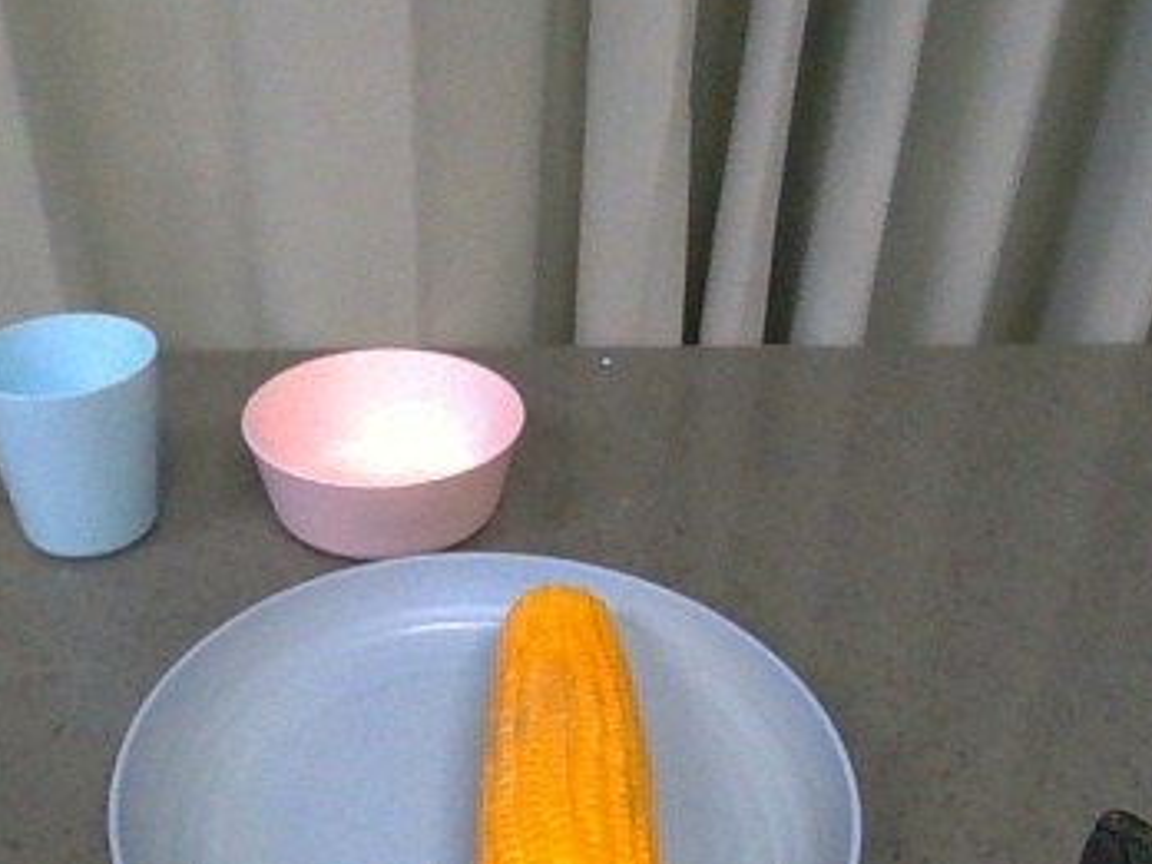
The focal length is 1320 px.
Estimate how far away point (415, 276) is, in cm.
68.7
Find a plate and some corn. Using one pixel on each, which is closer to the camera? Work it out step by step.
Plate: at (302, 822), depth ≈ 41.3 cm
Corn: at (567, 792), depth ≈ 36.3 cm
Comparison: 36.3 < 41.3
Closer to the camera: corn
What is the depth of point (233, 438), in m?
0.63
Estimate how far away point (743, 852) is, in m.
0.39
